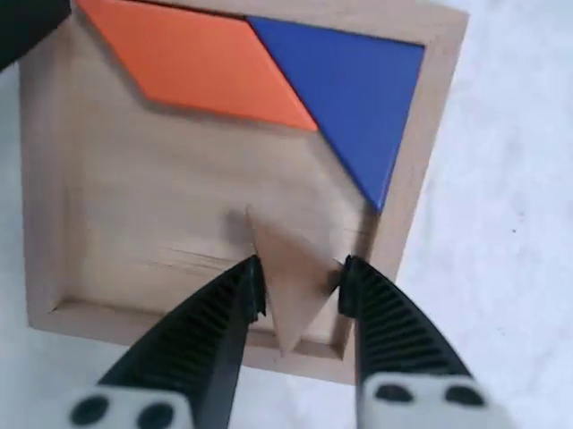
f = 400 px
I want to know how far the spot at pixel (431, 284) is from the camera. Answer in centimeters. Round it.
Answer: Around 14 centimeters.
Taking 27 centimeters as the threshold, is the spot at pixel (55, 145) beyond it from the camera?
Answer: no
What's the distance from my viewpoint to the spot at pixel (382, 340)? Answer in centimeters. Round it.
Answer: 9 centimeters.
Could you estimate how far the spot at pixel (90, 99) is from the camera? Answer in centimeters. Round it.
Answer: Somewhere near 12 centimeters.
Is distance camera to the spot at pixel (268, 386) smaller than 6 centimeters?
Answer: no
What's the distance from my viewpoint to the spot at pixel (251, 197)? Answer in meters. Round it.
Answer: 0.13 meters from the camera.
